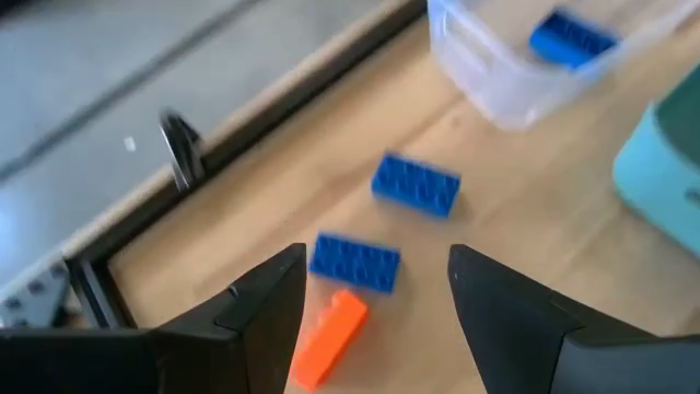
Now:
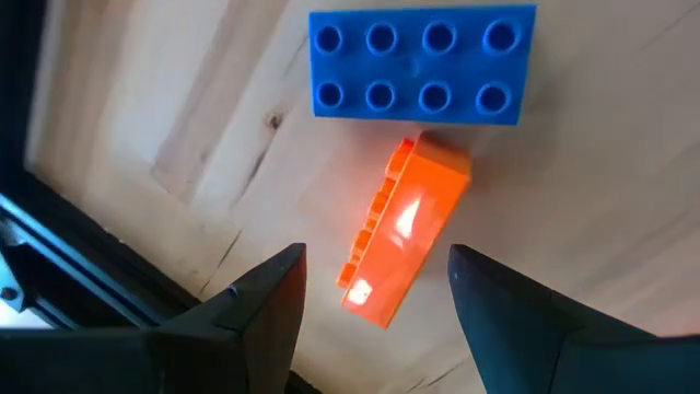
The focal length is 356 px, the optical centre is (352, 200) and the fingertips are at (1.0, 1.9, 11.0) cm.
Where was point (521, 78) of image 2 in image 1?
[393, 273]
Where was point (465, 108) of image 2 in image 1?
[372, 282]
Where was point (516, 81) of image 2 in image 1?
[392, 274]
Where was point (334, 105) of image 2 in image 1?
[318, 267]
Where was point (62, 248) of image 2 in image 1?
[103, 309]
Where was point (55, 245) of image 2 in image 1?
[100, 306]
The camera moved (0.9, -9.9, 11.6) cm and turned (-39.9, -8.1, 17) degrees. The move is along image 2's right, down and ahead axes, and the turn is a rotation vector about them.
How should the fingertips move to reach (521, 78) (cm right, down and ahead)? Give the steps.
In image 1: (393, 273)
Lens distortion: small
With the camera's turn undone = (393, 273) rotated by (39.9, 8.1, -17) degrees = (436, -18)
Parallax in y = -18 - 78 = -96 px
Pixels from centre = -18 - 200 = -218 px
Depth = (focal length · move down - pixels from centre · move ahead) / parallax = (356 · (-9.9) - (-218) · 11.6) / (-96) = (-3524.4 - (-2528.8)) / (-96) = -995.6 / (-96) = 10.4 cm
Right of the camera = (x - centre x) · depth / focal length = (521 - 352) · 10.4 / 356 = 4.9 cm
Down from the camera = (y - centre y) · depth / focal length = (78 - 200) · 10.4 / 356 = -3.6 cm
Offset = (right, down, depth) - fingertips = (4.9, -3.6, 10.4) - (1.0, 1.9, 11.0) = (3.9, -5.5, -0.6) cm
Would closing now pinch that exact spot? no
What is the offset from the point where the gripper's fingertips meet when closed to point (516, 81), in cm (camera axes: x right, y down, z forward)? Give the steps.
In image 1: (392, 274)
Lens distortion: small
With the camera's turn undone = (392, 274) rotated by (39.9, 8.1, -17) degrees = (435, -16)
Parallax in y = -16 - 81 = -97 px
Pixels from centre = -16 - 200 = -216 px
Depth = (focal length · move down - pixels from centre · move ahead) / parallax = (356 · (-9.9) - (-216) · 11.6) / (-97) = (-3524.4 - (-2505.6)) / (-97) = -1018.8 / (-97) = 10.5 cm
Right of the camera = (x - centre x) · depth / focal length = (516 - 352) · 10.5 / 356 = 4.8 cm
Down from the camera = (y - centre y) · depth / focal length = (81 - 200) · 10.5 / 356 = -3.5 cm
Offset = (right, down, depth) - fingertips = (4.8, -3.5, 10.5) - (1.0, 1.9, 11.0) = (3.8, -5.4, -0.5) cm
Would closing now pinch that exact spot? no
